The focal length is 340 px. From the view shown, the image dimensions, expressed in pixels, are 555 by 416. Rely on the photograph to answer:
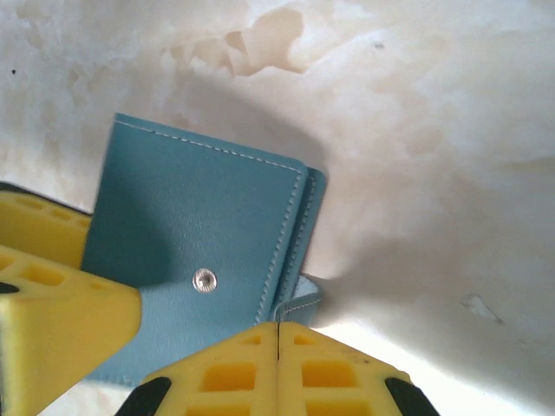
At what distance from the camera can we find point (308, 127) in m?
0.135

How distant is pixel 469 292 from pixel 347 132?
68mm

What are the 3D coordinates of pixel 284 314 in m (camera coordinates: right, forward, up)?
(0.002, 0.114, -0.034)

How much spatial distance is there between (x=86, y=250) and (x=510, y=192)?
0.478ft

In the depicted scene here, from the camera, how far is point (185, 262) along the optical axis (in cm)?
12.7

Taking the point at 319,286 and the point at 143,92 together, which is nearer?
the point at 319,286

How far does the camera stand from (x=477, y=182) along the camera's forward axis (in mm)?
105

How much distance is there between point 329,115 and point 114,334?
0.346 ft

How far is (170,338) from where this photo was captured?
13.1 centimetres

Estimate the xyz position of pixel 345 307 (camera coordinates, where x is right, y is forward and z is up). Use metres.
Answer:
(0.026, 0.128, -0.036)

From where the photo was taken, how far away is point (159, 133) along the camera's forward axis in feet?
0.406

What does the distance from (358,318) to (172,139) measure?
9.5 centimetres

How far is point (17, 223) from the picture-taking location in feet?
0.415

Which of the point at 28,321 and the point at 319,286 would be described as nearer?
the point at 28,321

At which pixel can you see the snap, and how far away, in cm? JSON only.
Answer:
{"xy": [204, 280], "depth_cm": 12.8}

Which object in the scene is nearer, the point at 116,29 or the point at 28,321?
the point at 28,321

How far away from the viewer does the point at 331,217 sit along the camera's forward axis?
0.428 feet

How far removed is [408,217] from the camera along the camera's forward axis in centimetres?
11.6
